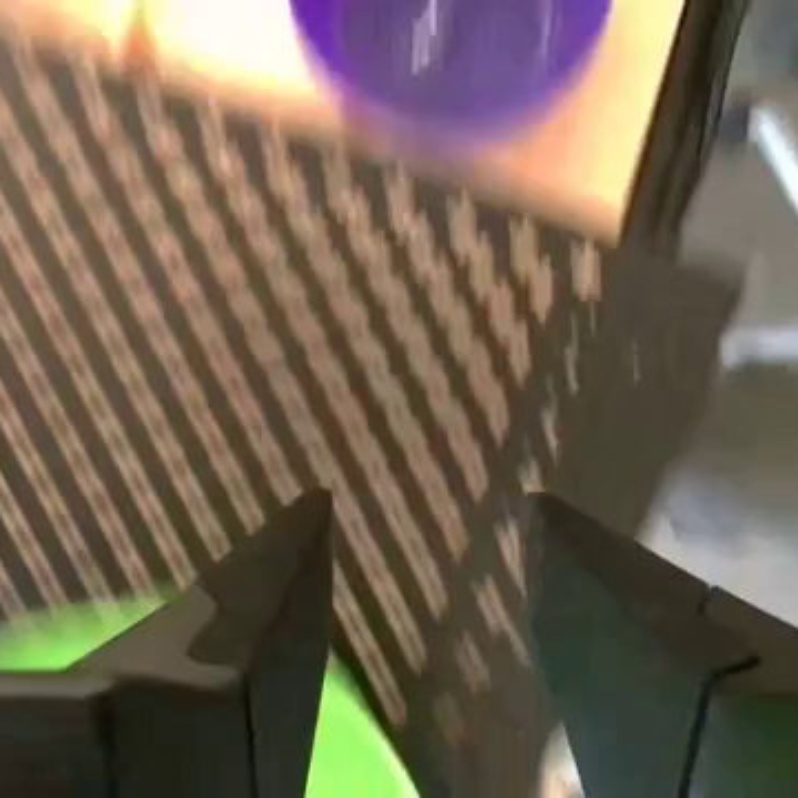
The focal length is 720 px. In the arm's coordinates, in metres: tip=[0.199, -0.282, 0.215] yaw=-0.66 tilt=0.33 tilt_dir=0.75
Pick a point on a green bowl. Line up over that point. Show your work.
Green bowl: at (49, 639)
Spot straight below the gripper: (397, 472)
Error right in the picture ≈ -0.093 m
Error up in the picture ≈ -0.045 m
Picture right, in the arm's axes = (cos(yaw), sin(yaw)) = (cos(-0.66), sin(-0.66)) = (0.790, -0.613)
Picture up, in the arm's axes = (-sin(yaw), cos(yaw)) = (0.613, 0.790)
Move = error right * picture right + error up * picture up = -0.093 * (0.790, -0.613) + (-0.045) * (0.613, 0.790) = (-0.101, 0.021) m
New position = tip + move = (0.199, -0.282) + (-0.101, 0.021) = (0.098, -0.261) m
Length of the move = sqrt((-0.101)^2 + 0.021^2) = 0.103 m
Lined up before the move (within 0.02 m)? 0.103 >= 0.02, so no
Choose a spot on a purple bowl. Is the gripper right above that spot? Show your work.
Purple bowl: at (448, 67)
Spot straight below the gripper: (397, 472)
Error right in the picture ≈ 0.033 m
Error up in the picture ≈ 0.163 m
Picture right, in the arm's axes = (cos(yaw), sin(yaw)) = (cos(-0.66), sin(-0.66)) = (0.790, -0.613)
Picture up, in the arm's axes = (-sin(yaw), cos(yaw)) = (0.613, 0.790)
Move = error right * picture right + error up * picture up = 0.033 * (0.790, -0.613) + 0.163 * (0.613, 0.790) = (0.126, 0.109) m
New position = tip + move = (0.199, -0.282) + (0.126, 0.109) = (0.325, -0.173) m
Length of the move = sqrt(0.126^2 + 0.109^2) = 0.167 m
Lined up (within 0.02 m)? 0.167 >= 0.02, so no
